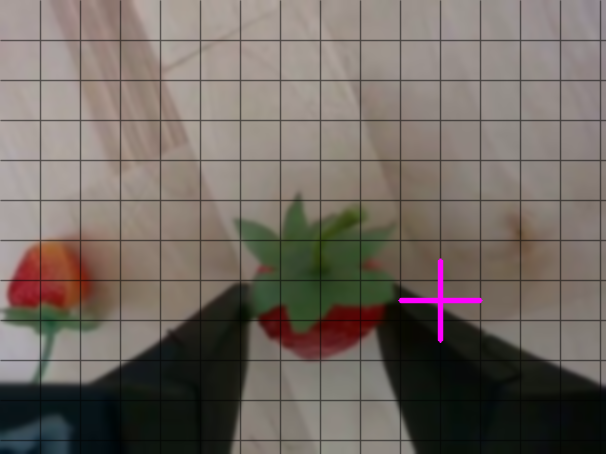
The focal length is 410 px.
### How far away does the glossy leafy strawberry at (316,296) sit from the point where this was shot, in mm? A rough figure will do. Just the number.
86

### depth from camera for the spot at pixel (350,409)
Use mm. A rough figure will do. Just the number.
120

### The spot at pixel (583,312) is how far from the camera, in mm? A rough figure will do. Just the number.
106

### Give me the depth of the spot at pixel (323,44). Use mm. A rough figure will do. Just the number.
106

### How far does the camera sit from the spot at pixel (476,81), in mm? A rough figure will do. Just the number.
102

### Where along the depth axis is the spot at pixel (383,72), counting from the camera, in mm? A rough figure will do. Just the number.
105

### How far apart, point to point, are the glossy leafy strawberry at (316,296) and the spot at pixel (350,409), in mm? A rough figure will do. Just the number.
52

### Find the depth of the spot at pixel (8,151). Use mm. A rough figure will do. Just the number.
124

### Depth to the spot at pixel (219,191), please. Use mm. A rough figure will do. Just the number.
116

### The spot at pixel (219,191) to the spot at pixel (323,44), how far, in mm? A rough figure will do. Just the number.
48

